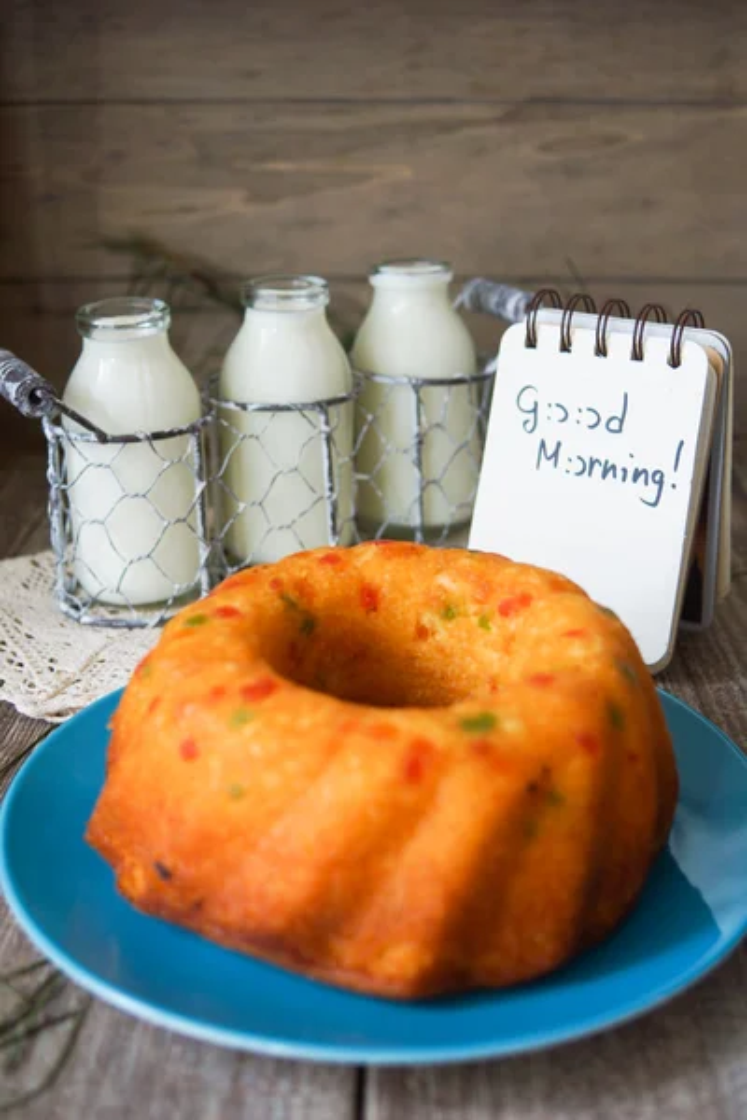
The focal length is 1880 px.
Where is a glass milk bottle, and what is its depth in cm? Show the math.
Pixel: (131, 473)
Opposite edges: (124, 297), (139, 603)
Span in the image = sqrt((139 - 124)^2 + (603 - 297)^2) = 306 px
True span: about 13.5 cm
Depth = focal length * true span / span in the image = 1880 * 13.5 / 306 = 82.9 cm
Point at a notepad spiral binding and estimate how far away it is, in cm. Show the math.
Pixel: (604, 322)
Opposite edges: (527, 312), (701, 329)
Span in the image = sqrt((701 - 527)^2 + (329 - 312)^2) = 175 px
True span: about 7.8 cm
Depth = focal length * true span / span in the image = 1880 * 7.8 / 175 = 83.8 cm
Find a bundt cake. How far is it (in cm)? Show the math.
Pixel: (391, 771)
Opposite edges: (111, 771), (671, 771)
Span in the image = 671 - 111 = 560 px
True span: about 17.1 cm
Depth = focal length * true span / span in the image = 1880 * 17.1 / 560 = 57.4 cm
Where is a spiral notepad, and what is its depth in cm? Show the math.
Pixel: (615, 462)
Opposite edges: (577, 297), (660, 667)
Span in the image = sqrt((660 - 577)^2 + (667 - 297)^2) = 379 px
True span: about 15.8 cm
Depth = focal length * true span / span in the image = 1880 * 15.8 / 379 = 78.4 cm
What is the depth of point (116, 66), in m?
1.014
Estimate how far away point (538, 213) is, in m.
1.047
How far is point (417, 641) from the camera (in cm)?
65.3
